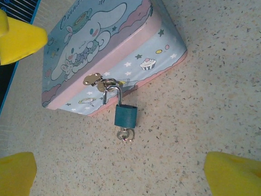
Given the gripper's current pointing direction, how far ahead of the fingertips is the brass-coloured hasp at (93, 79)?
10.3 cm
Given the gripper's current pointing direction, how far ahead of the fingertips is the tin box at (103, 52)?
9.5 cm
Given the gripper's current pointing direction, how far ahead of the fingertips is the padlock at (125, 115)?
9.8 cm
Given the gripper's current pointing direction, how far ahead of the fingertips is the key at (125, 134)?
10.0 cm
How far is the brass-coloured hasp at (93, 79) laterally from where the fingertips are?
2.7 cm to the left
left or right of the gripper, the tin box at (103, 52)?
left
